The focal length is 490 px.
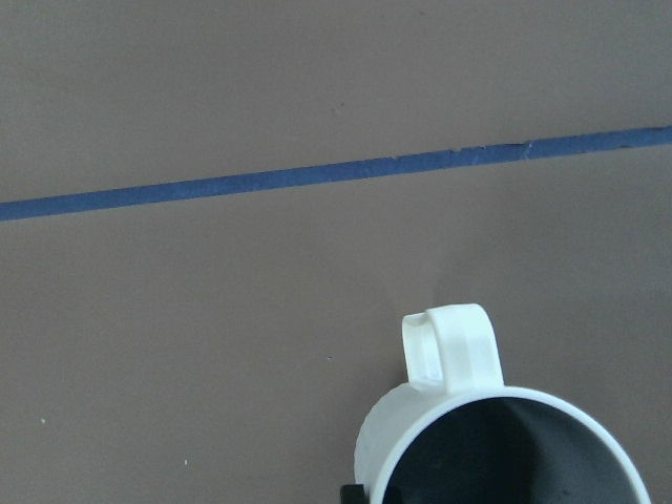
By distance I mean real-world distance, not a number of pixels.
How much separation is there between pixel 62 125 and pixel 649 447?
0.352 metres

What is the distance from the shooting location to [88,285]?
25.9 centimetres

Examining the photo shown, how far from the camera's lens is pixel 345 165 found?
0.853 feet

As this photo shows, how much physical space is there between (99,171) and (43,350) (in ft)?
0.326

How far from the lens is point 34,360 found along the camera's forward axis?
0.257m

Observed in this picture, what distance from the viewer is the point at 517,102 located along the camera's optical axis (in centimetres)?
26.0

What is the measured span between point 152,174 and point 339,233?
0.105 metres

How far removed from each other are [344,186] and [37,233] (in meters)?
0.167

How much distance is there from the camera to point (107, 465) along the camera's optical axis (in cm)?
25.3

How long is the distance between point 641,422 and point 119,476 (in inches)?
10.61

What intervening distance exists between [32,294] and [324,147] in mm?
175

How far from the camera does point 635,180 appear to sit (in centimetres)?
25.5

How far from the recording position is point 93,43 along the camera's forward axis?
26.8 cm

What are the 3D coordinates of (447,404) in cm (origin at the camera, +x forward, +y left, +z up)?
(16.7, -3.8, -5.1)

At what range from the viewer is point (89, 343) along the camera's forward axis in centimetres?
25.7

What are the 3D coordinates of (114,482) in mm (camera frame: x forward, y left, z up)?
(252, 115, -118)

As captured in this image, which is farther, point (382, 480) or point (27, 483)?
point (27, 483)

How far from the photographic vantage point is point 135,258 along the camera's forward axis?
0.260 m

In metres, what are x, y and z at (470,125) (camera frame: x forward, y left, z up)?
(0.260, -0.071, 0.069)

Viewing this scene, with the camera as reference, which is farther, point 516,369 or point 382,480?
point 516,369
